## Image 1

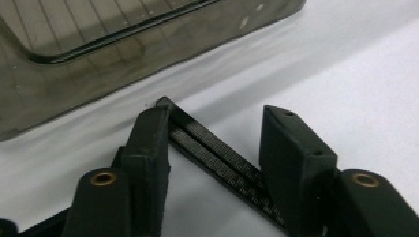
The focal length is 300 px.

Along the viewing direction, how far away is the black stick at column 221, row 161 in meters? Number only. 0.105
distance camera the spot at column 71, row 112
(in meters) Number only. 0.115
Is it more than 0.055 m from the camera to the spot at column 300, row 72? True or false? true
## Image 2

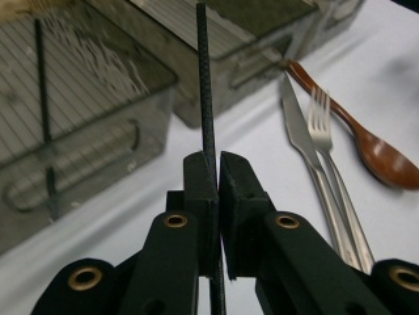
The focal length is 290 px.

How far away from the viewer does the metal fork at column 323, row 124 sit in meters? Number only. 0.295
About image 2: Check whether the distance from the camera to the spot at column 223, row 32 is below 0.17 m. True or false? false
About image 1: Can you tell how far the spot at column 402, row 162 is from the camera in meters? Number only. 0.117
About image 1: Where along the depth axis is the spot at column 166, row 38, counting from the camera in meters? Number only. 0.105
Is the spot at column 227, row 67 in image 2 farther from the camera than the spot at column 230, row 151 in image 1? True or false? true
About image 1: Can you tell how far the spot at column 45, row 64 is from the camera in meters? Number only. 0.084
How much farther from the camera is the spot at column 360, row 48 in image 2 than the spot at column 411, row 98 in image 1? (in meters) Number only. 0.265
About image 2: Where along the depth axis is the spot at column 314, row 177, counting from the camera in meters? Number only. 0.249
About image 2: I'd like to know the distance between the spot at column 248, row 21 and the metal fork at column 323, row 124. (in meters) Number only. 0.160
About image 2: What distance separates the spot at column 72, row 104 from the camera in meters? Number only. 0.248
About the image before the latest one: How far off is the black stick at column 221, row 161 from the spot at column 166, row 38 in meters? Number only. 0.048
